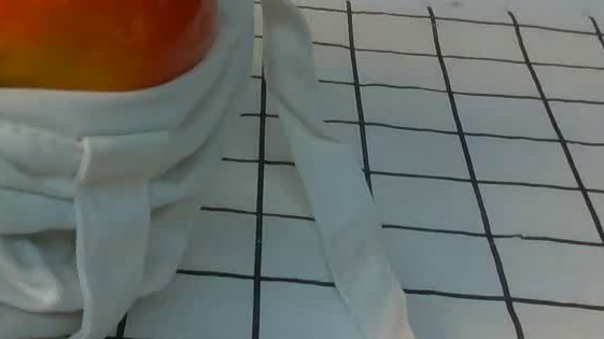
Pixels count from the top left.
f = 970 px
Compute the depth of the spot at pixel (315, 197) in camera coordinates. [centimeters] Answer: 39.7 cm
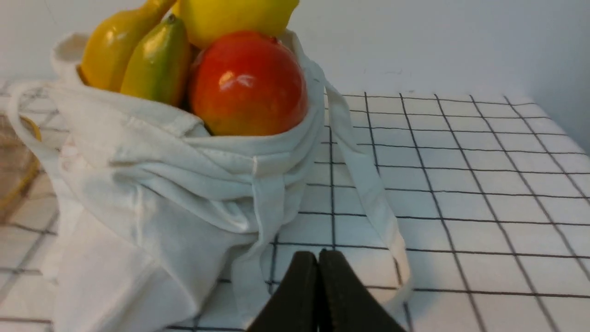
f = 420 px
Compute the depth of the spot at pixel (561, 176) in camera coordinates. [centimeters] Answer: 41.0 cm
